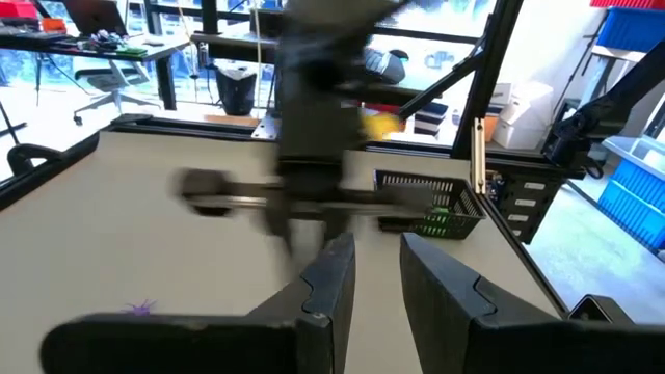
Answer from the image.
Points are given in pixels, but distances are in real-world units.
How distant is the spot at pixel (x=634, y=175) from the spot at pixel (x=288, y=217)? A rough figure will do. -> 264 cm
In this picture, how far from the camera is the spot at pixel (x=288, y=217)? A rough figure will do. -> 22 cm
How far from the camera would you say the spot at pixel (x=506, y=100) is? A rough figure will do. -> 296 cm
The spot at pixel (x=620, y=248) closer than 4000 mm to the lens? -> yes
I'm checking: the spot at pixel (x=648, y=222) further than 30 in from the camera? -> yes
